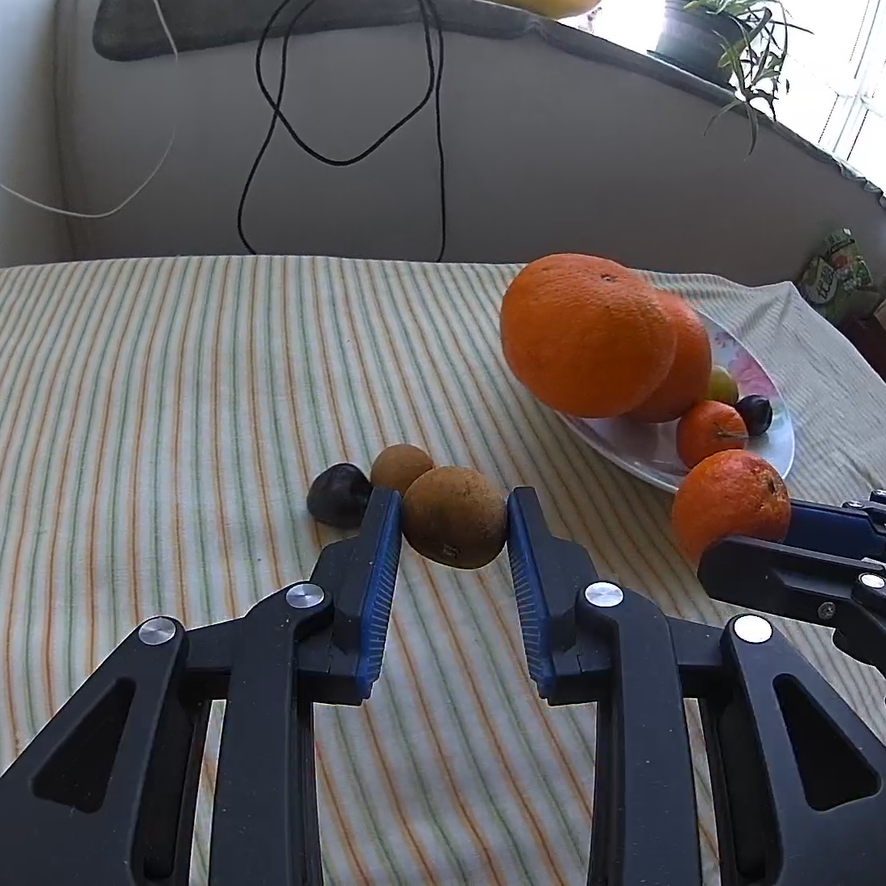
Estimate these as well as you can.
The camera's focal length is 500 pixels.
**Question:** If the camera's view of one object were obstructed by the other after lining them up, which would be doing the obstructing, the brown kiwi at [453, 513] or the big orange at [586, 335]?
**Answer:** the brown kiwi

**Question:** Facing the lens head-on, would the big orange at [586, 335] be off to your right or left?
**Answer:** left

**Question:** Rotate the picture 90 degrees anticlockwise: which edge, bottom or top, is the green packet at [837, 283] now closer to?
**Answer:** top

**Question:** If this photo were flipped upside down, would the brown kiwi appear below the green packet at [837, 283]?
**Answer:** no

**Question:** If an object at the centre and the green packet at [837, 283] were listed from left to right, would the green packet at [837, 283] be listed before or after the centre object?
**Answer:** after

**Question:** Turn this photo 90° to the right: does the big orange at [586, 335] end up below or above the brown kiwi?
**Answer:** below

